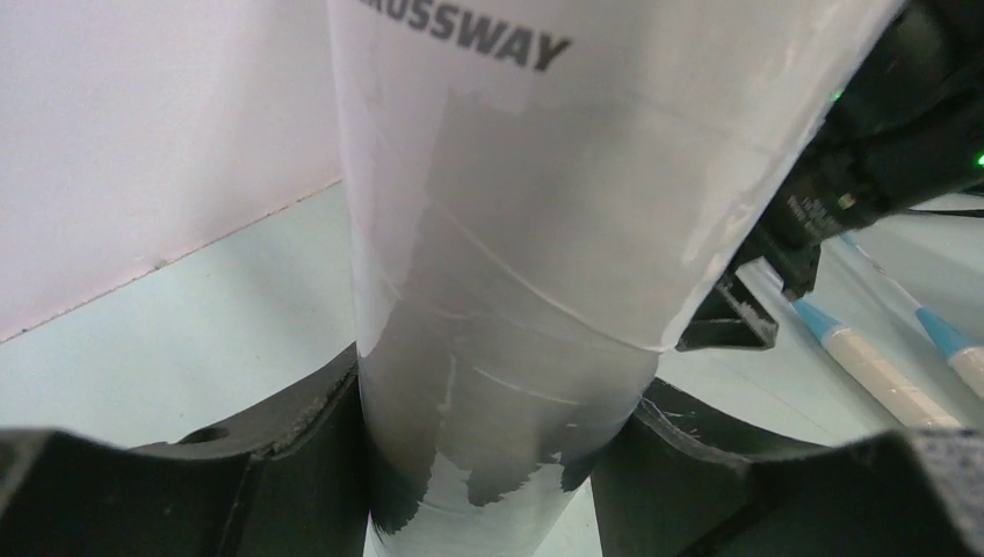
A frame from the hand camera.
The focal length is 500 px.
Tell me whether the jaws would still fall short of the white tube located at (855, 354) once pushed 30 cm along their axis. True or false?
False

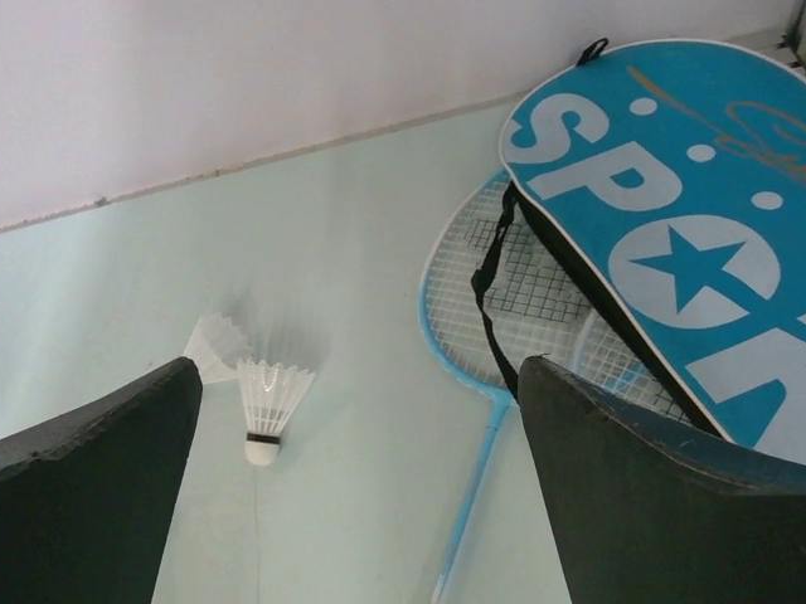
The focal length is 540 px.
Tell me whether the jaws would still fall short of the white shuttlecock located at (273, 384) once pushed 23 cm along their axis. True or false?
False

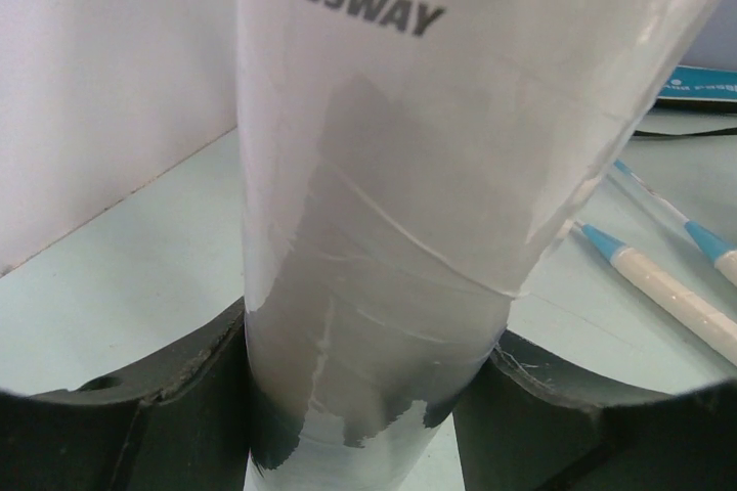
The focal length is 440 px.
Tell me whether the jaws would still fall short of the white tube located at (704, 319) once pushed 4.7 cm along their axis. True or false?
True

